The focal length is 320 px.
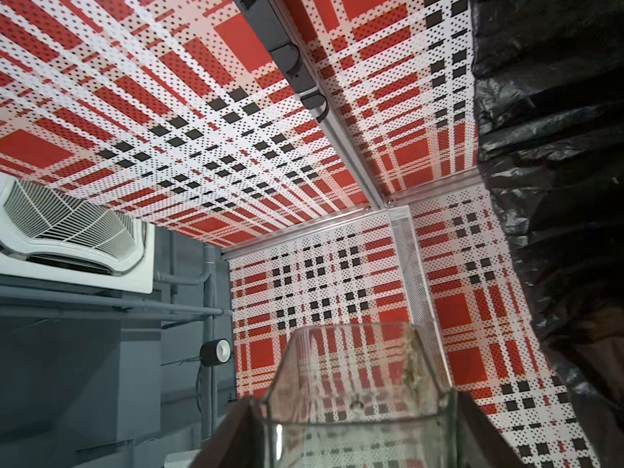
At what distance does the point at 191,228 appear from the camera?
850 millimetres

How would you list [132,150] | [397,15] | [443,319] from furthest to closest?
[443,319], [132,150], [397,15]

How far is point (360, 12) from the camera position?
0.383 metres

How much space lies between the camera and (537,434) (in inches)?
23.65

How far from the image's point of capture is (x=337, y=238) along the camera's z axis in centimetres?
89.8

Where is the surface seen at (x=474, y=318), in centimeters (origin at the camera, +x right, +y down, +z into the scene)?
(38.0, 18.3, 70.1)

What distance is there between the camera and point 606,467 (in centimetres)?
12.6

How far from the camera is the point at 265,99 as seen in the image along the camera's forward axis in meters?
0.484

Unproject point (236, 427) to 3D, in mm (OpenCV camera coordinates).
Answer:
(-18, 45, 82)

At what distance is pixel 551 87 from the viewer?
6.93 inches

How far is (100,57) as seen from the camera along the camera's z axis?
39.6 centimetres

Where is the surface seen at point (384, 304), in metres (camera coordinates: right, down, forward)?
(0.189, 0.167, 0.794)

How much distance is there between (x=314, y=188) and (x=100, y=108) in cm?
40.9

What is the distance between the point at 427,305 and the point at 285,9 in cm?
59.1

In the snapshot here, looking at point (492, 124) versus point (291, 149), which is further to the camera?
point (291, 149)

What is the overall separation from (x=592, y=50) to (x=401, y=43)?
1.007 feet

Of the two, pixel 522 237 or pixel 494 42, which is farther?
pixel 522 237

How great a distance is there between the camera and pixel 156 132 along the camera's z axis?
0.517m

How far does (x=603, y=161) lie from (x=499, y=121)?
6.5cm

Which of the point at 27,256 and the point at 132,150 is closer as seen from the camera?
the point at 132,150

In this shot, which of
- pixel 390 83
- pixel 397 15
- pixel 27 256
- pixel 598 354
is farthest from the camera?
pixel 27 256

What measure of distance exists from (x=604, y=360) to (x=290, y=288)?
80.1 cm

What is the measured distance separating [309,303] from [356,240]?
0.205 m
